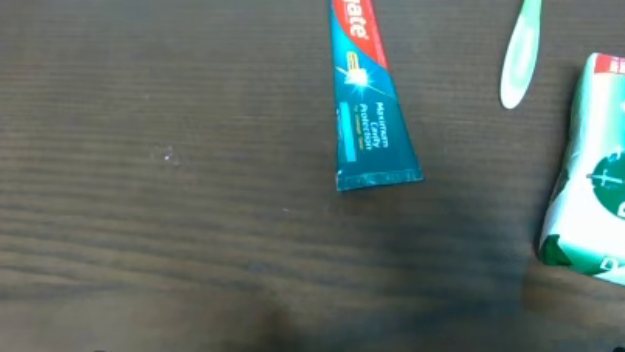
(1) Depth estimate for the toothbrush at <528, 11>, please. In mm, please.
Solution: roughly 233 mm
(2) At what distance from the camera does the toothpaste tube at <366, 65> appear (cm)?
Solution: roughly 21.7 cm
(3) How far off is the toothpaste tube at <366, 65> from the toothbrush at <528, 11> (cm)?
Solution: roughly 8.5 cm
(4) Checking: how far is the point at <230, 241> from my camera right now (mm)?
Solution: roughly 203 mm
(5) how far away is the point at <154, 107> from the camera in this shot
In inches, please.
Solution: roughly 9.6 in
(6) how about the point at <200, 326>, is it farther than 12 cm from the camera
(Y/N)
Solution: Y
